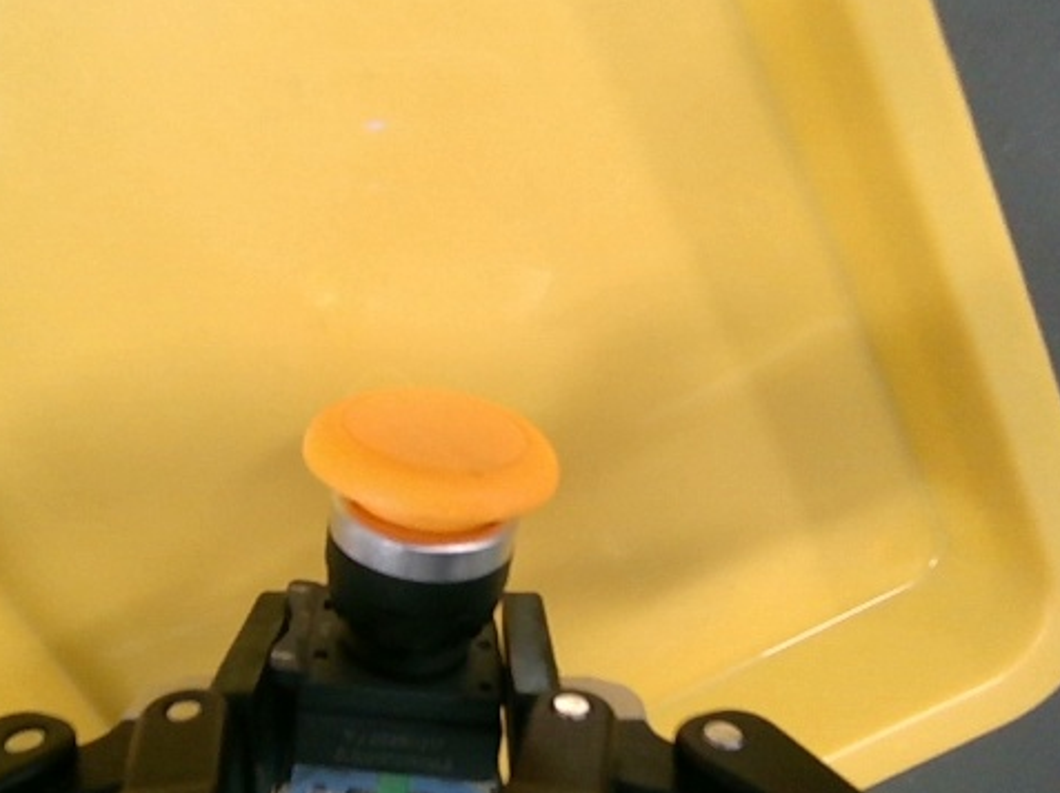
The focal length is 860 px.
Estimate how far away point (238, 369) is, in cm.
20.2
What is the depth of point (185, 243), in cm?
19.3
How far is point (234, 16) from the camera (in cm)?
18.1
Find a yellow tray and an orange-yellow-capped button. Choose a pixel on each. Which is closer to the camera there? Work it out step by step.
Yellow tray: at (156, 134), depth ≈ 18.6 cm
Orange-yellow-capped button: at (434, 458), depth ≈ 13.7 cm
Comparison: 13.7 < 18.6
Answer: orange-yellow-capped button
